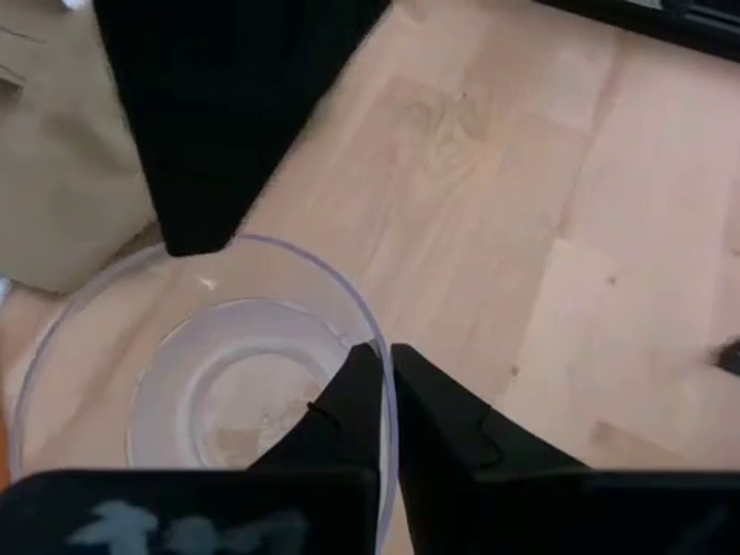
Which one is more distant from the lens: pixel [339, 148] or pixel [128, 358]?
Pixel [339, 148]
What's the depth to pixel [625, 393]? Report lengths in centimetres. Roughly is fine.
26 cm
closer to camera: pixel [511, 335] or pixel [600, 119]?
Pixel [511, 335]
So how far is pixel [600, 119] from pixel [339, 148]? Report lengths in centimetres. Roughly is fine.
18 cm
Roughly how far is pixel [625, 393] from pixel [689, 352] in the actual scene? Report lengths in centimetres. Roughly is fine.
5 cm
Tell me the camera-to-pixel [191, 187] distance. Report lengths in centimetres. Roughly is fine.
8 cm
